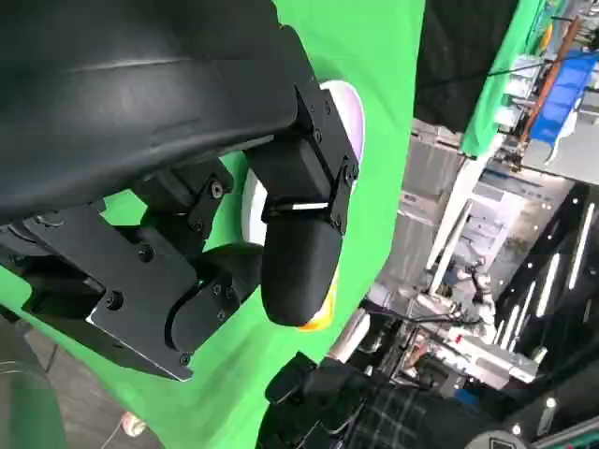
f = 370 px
the spot at pixel (423, 366) range from camera ... 2.94 m
the spot at pixel (343, 282) distance from viewpoint ... 0.66 m
the spot at pixel (432, 347) depth value ... 2.95 m
how much farther the spot at pixel (485, 195) is than the spot at pixel (568, 92) ... 3.63 m
depth reading for the spot at pixel (371, 306) ... 2.56 m
